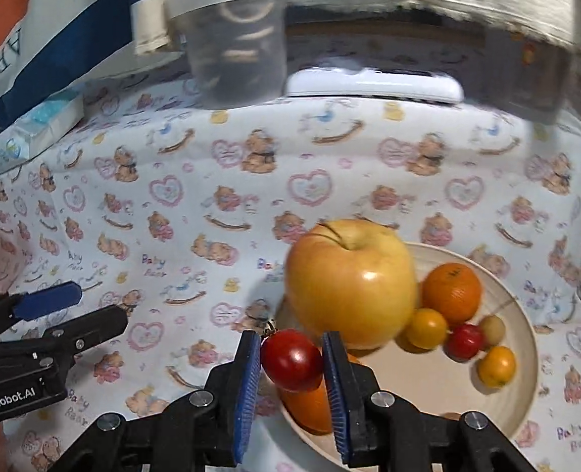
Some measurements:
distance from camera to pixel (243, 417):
7.0 cm.
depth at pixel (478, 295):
19.4 cm.
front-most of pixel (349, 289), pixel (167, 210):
Pixel (349, 289).
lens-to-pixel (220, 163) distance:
24.9 cm.
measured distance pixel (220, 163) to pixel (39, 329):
26.5 cm.
